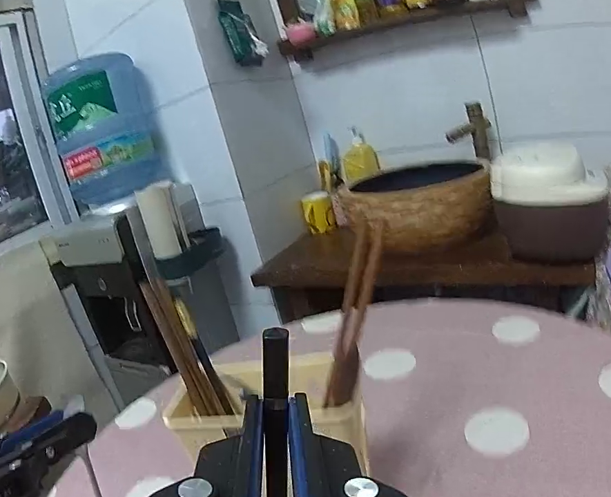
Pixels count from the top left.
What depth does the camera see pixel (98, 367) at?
116.2 centimetres.

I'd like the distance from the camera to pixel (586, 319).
68.8 centimetres.

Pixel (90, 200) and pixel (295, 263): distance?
56.3 centimetres.

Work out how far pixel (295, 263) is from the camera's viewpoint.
105.0 centimetres.

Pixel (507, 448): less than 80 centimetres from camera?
Yep.

